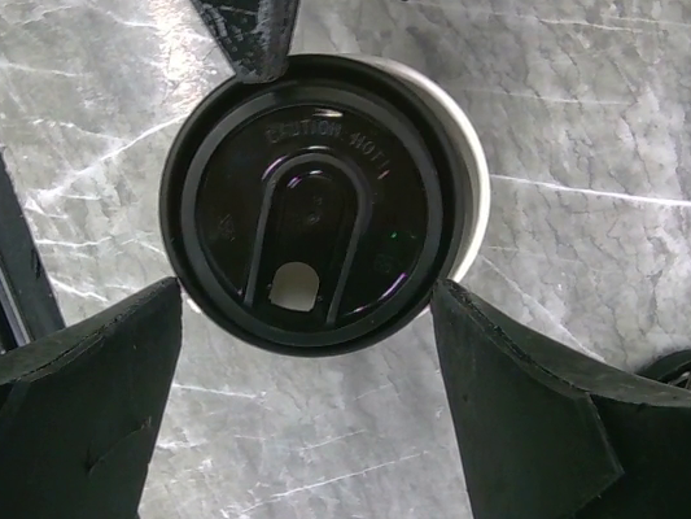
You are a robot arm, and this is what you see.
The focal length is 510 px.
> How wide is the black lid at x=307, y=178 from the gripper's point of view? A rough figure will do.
8cm
